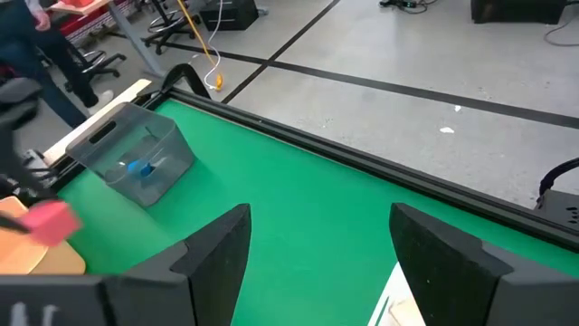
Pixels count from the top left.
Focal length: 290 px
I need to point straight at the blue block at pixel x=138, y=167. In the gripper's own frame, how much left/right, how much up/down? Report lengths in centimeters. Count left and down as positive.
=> (23.2, 9.9)
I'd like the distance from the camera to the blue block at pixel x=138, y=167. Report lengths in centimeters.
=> 42.3
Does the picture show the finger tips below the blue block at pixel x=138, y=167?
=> yes
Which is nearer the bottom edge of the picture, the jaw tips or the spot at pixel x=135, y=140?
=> the jaw tips
